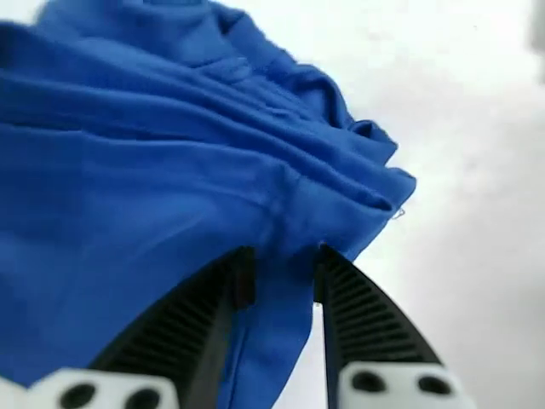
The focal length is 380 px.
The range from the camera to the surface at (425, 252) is 175 millimetres.
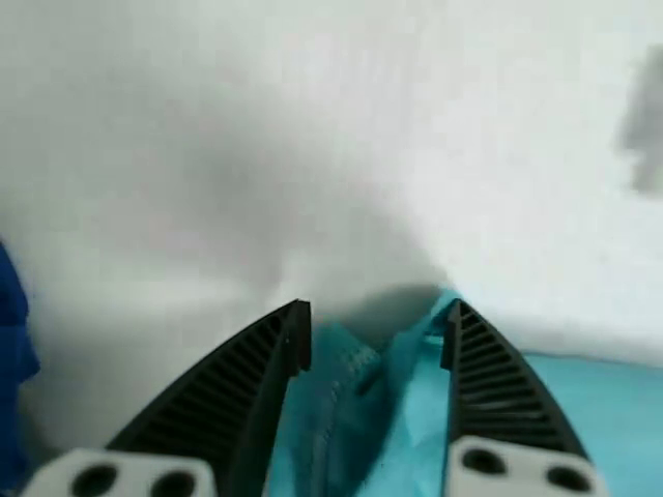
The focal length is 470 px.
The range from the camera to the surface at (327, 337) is 137 millimetres.
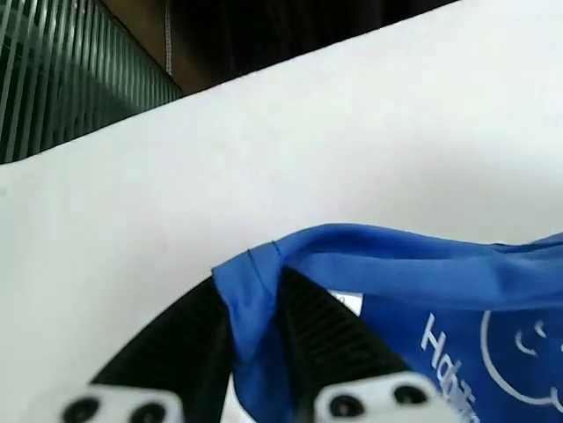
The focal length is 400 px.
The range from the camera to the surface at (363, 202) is 347 millimetres.
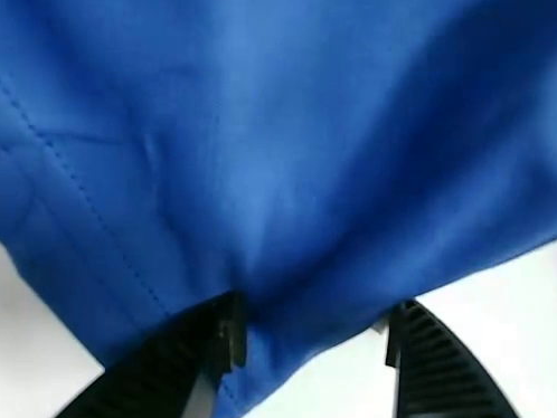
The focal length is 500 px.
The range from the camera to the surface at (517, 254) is 118 millimetres.
